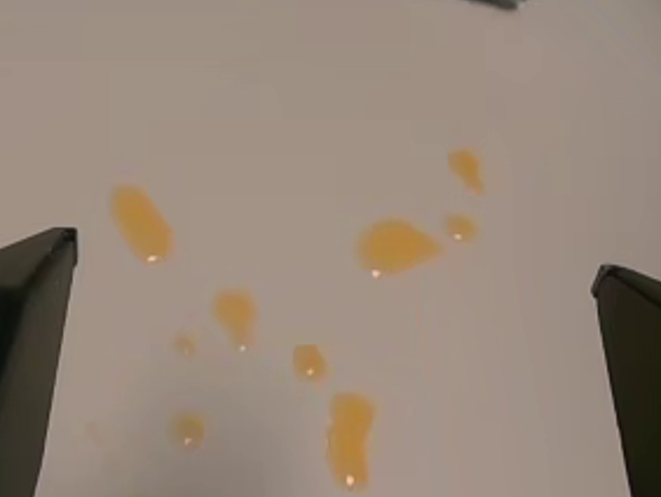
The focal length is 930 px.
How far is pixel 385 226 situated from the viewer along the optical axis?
0.277 meters

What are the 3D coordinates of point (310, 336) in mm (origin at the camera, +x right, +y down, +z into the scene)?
(-6, 24, 251)

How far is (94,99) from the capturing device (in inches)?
10.55

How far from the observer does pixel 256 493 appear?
22.4 centimetres

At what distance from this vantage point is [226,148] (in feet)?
0.897

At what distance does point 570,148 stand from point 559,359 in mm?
82

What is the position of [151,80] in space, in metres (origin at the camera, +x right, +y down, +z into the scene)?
(-0.055, -0.051, 0.278)

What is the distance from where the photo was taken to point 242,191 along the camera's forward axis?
268 mm

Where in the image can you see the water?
(394, 244)

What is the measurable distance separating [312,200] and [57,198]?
74mm

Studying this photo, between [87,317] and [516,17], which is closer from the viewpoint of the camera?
[87,317]

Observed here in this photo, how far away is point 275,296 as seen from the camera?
0.833 feet

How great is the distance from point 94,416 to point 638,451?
143mm

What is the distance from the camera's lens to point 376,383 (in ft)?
0.818

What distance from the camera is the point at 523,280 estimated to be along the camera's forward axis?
0.926ft

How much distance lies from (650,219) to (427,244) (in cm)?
8.4
